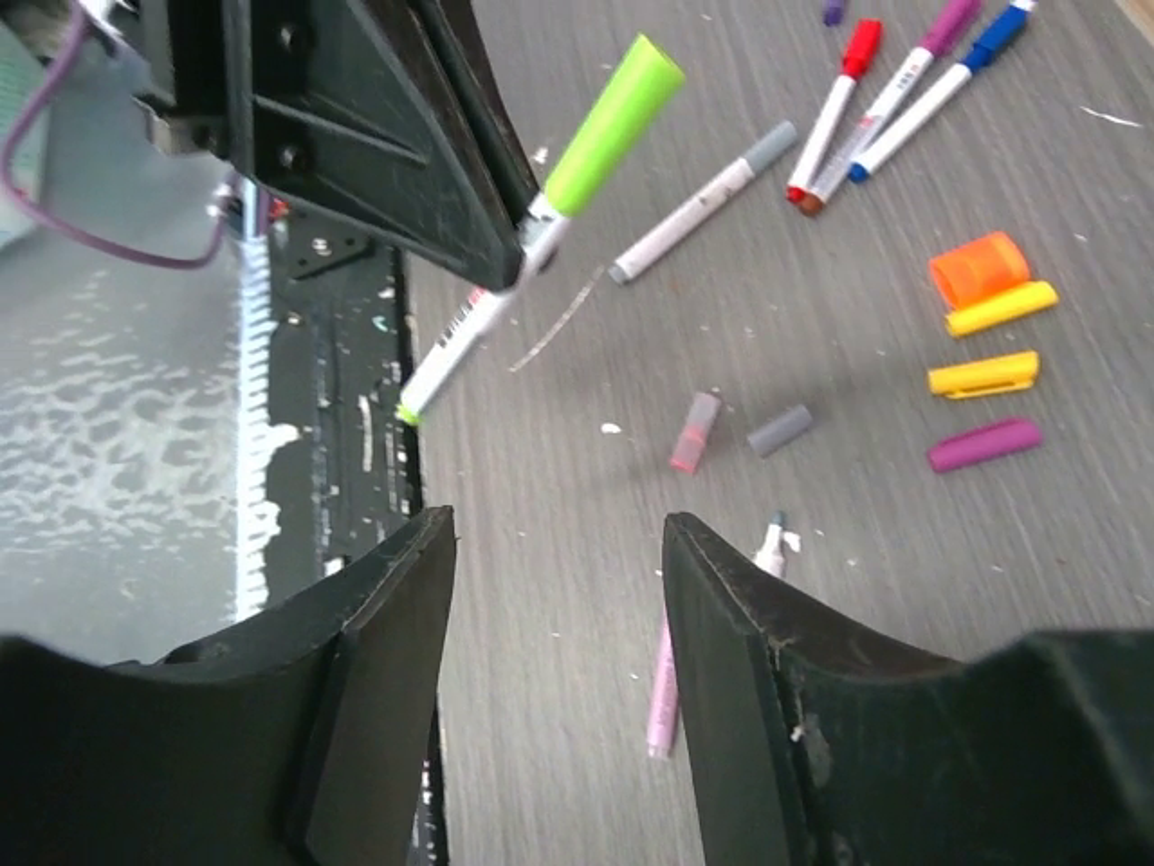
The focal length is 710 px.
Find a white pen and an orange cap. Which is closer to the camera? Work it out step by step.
White pen: at (779, 139), depth: about 37.2 cm
Orange cap: at (987, 266), depth: about 30.9 cm
Comparison: 30.9 < 37.2
Closer to the camera: orange cap
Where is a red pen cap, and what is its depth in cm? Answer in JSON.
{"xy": [862, 46], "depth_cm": 36.3}
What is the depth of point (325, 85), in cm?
18.0
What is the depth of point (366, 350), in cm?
45.0
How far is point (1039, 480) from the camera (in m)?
0.291
